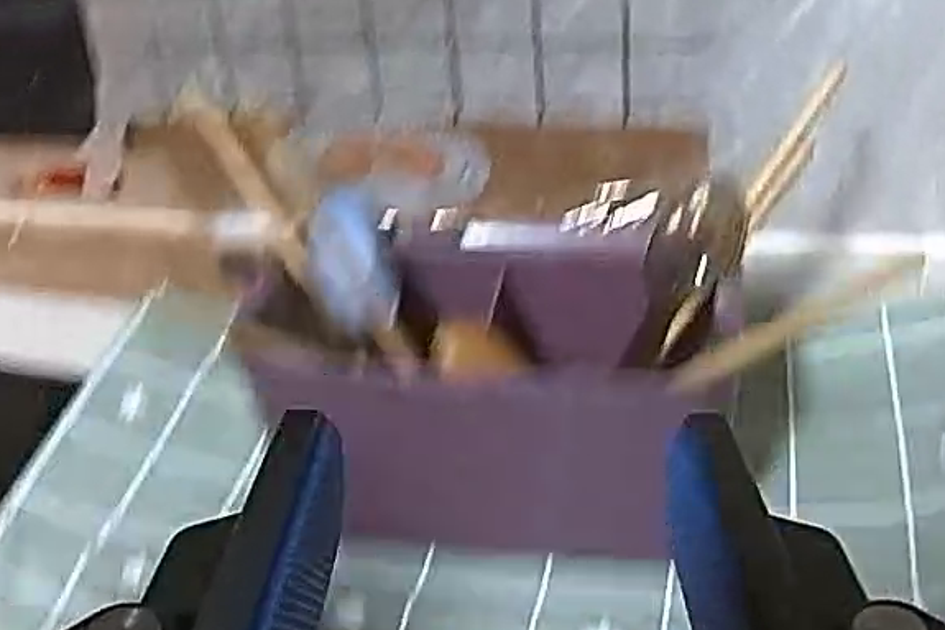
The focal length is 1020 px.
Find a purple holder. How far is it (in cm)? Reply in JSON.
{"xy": [549, 458], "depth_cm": 36.2}
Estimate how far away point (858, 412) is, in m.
0.438
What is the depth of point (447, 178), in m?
0.509
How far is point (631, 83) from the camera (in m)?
0.467
